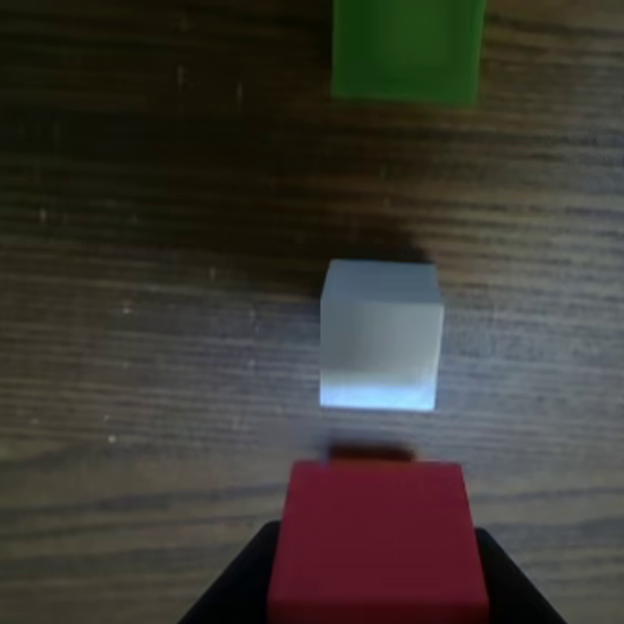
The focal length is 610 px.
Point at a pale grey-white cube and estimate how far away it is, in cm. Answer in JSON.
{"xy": [381, 336], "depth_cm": 12.7}
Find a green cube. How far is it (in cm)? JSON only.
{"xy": [409, 45], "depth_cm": 10.4}
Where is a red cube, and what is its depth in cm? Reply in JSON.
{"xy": [379, 555], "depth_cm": 8.0}
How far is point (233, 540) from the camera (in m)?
0.187
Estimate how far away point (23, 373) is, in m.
0.163
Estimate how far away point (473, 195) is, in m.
0.141
